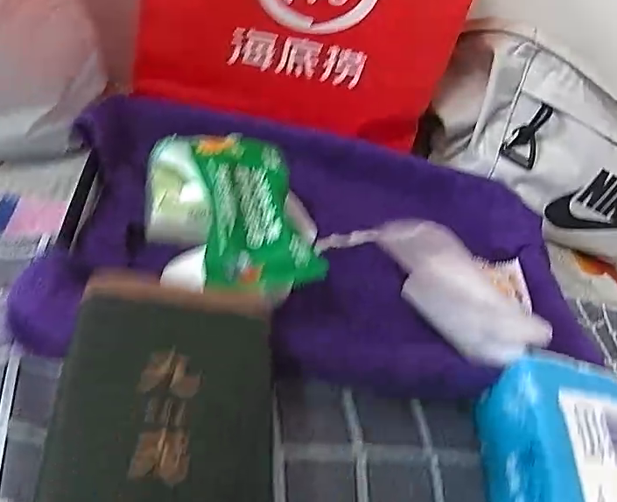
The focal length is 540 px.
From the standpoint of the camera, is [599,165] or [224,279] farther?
[599,165]

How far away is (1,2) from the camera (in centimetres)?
24.2

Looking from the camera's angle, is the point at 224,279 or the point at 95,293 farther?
the point at 224,279

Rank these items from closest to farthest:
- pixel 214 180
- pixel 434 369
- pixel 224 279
pixel 224 279, pixel 434 369, pixel 214 180

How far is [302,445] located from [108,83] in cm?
30.8

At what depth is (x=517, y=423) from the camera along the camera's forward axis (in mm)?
249

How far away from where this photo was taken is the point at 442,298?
304 mm

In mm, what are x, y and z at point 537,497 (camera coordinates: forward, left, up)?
(217, -112, -106)

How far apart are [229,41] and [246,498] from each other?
1.014 ft

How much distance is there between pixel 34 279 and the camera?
0.739 feet

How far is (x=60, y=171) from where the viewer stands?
34.6 cm

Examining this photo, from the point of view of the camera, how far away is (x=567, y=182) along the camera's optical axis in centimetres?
44.6

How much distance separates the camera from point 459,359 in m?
0.271

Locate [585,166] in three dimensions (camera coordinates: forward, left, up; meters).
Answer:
(0.440, -0.249, 0.090)

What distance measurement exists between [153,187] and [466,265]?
0.196 meters

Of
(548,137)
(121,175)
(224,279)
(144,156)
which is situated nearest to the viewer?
(224,279)

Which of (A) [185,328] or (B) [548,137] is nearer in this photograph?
(A) [185,328]

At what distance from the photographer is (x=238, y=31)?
1.172 ft

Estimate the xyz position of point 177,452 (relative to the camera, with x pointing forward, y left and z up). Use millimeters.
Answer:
(159, 41, -64)

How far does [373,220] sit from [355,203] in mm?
19

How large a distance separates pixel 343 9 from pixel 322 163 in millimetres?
121

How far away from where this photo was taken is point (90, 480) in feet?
0.468

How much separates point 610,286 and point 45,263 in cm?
49.8
